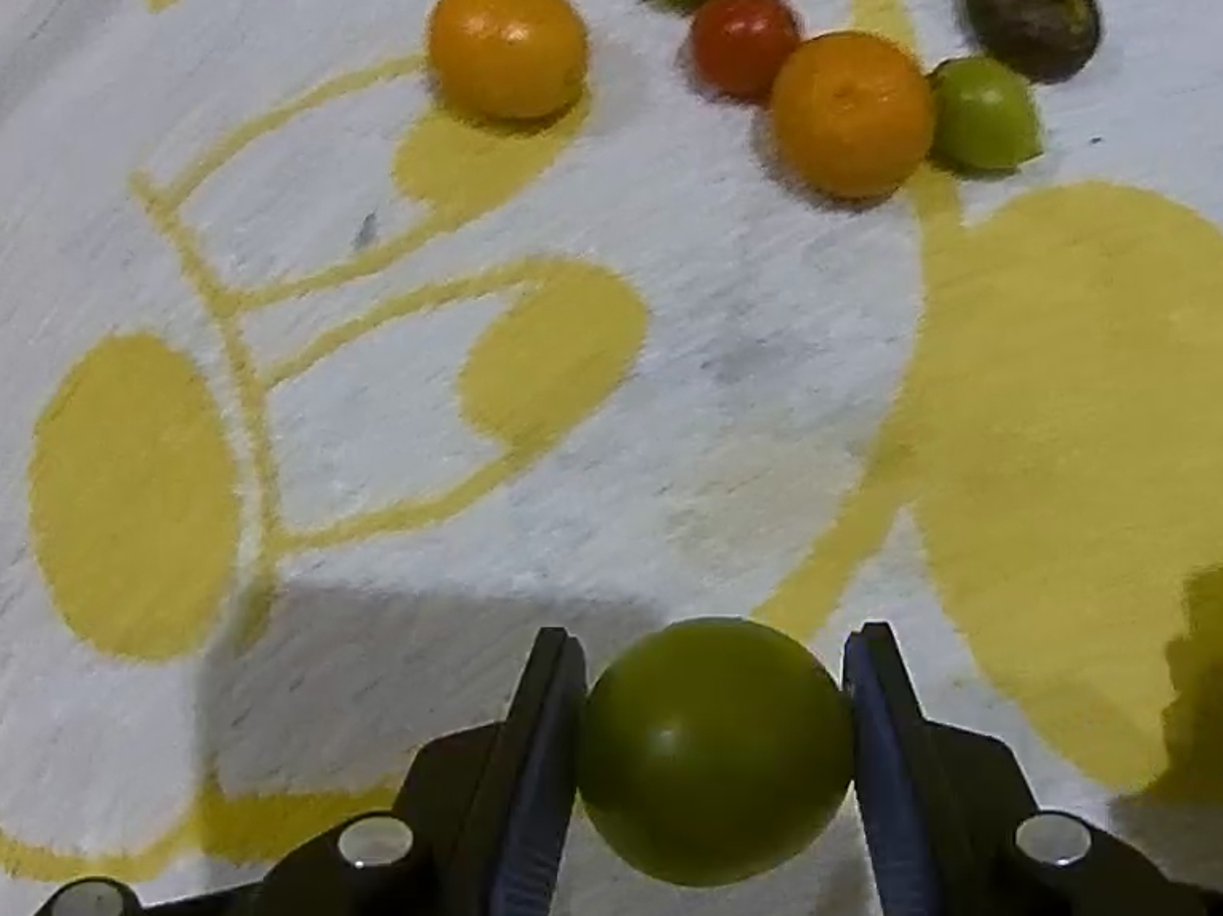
- For the orange seen at (x=851, y=110) and the smooth round green tomato seen at (x=719, y=744) to be equally far from the camera by moving only the smooth round green tomato seen at (x=719, y=744), should the smooth round green tomato seen at (x=719, y=744) go toward the camera or away from the camera?
- Away from the camera.
- Measuring distance in pixels from the image's bottom edge, which of the smooth round green tomato seen at (x=719, y=744) or the red tomato seen at (x=744, y=39) is farther?
- The red tomato.
